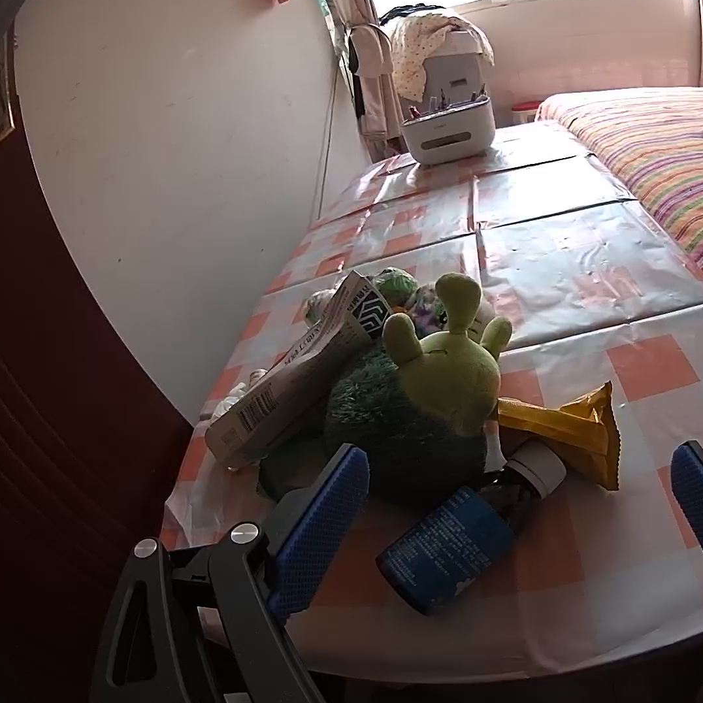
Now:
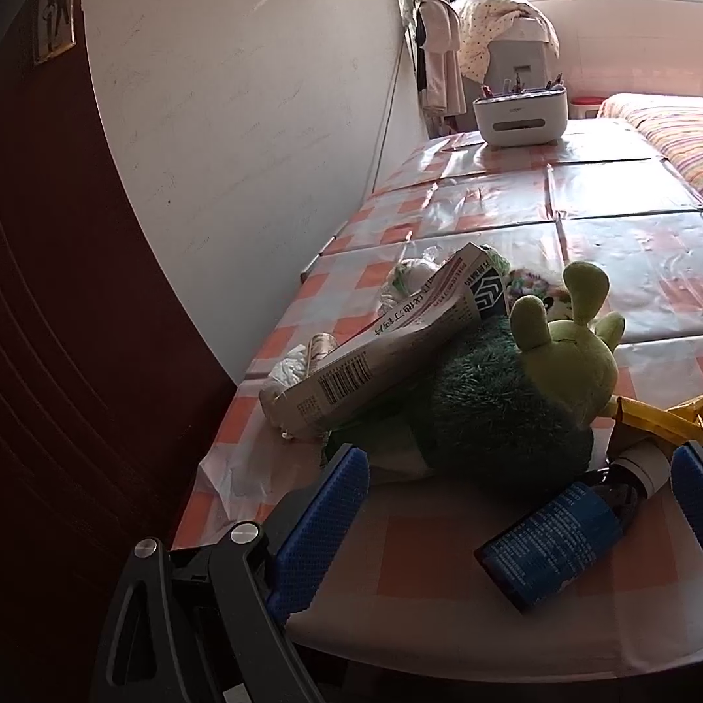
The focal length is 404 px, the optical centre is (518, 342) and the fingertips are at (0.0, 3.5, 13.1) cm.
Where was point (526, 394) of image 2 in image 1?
[397, 406]
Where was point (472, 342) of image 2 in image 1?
[356, 363]
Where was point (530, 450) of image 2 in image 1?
[400, 459]
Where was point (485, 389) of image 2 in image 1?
[359, 406]
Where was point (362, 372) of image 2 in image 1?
[270, 402]
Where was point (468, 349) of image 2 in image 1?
[351, 370]
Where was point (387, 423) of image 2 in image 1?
[310, 445]
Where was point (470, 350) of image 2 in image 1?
[352, 371]
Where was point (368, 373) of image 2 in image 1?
[274, 402]
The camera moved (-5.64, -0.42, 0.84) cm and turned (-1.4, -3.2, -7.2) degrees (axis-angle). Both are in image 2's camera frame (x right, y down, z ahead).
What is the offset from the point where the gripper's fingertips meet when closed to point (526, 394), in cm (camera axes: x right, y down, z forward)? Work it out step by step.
In image 1: (397, 406)
Lens distortion: small
With the camera's turn undone = (397, 406) rotated by (1.4, 3.2, 7.2) degrees = (415, 381)
Parallax in x = 415 − 526 = -111 px
Pixels from centre = 415 − 518 = -103 px
Depth = (focal length × move right − pixels from centre × move ahead) ÷ parallax = (404 × (-5.64) − (-103) × 0.84) ÷ (-111) = (-2278.56 − (-86.52)) ÷ (-111) = -2192.04 ÷ (-111) = 19.7 cm
Right of the camera = (x − centre x) × depth ÷ focal length = (526 − 518) × 19.7 ÷ 404 = 0.4 cm
Down from the camera = (y − centre y) × depth ÷ focal length = (394 − 342) × 19.7 ÷ 404 = 2.5 cm
From the fingertips = (right, down, depth) − fingertips = (0.4, 2.5, 19.7) − (0.0, 3.5, 13.1) = (0.4, -1.0, 6.6) cm
If I closed now, would that point be between the fingertips? no
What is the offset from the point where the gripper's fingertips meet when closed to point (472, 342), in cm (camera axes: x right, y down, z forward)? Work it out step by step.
In image 1: (356, 363)
Lens distortion: too large to triangulate
Depth by eye ≈ 21.4 cm
Right of the camera = (x − centre x) × depth ÷ focal length = (472 − 518) × 21.4 ÷ 404 = -2.4 cm
Down from the camera = (y − centre y) × depth ÷ focal length = (342 − 342) × 21.4 ÷ 404 = 0.0 cm
From the fingertips = (right, down, depth) − fingertips = (-2.4, 0.0, 21.4) − (0.0, 3.5, 13.1) = (-2.4, -3.5, 8.3) cm
If I closed now, would that point be between the fingertips? no
